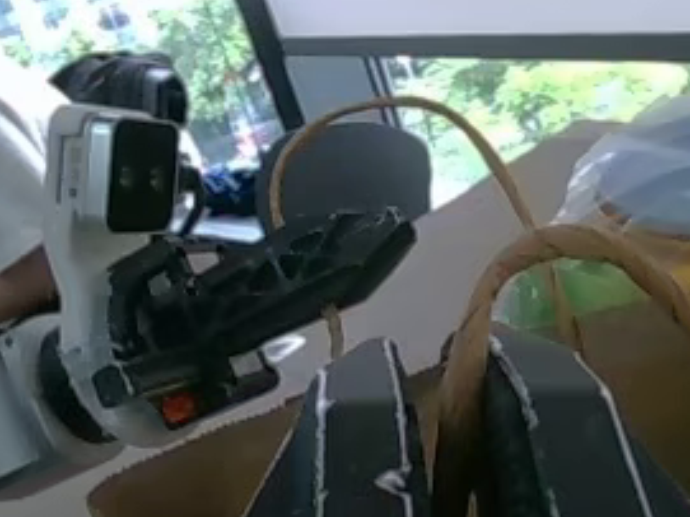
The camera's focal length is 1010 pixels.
Looking through the camera, pixel 232,283 is about 0.33 metres away.
Pixel 495,334 lies at roughly 0.09 metres from the camera.
Between pixel 635,202 and pixel 296,508, the greater distance from the camera belongs to pixel 635,202.
Of pixel 260,355 and pixel 373,500, the lower depth value goes to pixel 373,500.
Pixel 232,283 lies at a distance from pixel 495,334 of about 0.25 metres.
The distance from the camera to pixel 563,357 is 0.09 metres.
